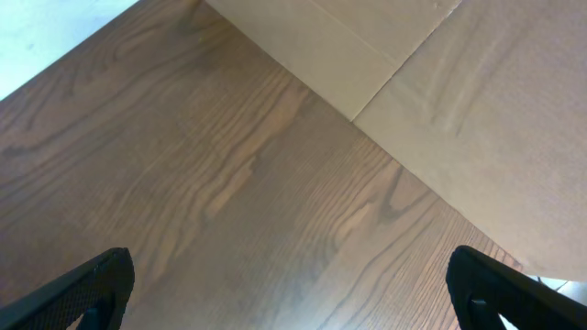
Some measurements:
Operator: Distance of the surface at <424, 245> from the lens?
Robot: about 48.3cm
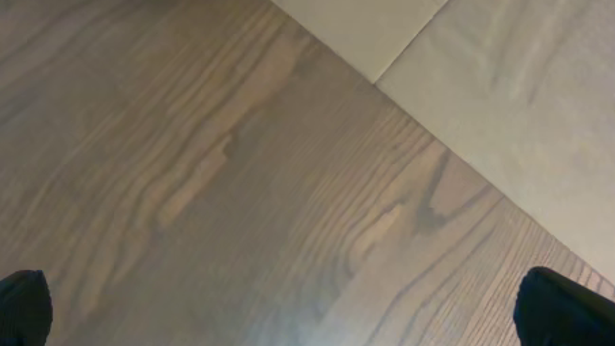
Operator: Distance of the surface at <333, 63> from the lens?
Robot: about 51.4cm
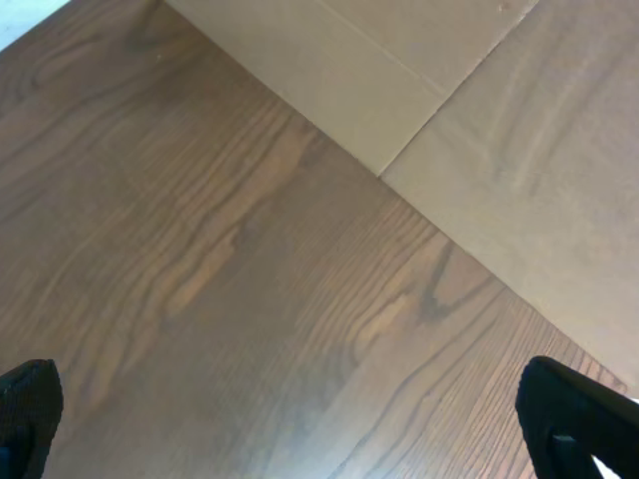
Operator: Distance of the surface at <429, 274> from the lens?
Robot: about 50.7cm
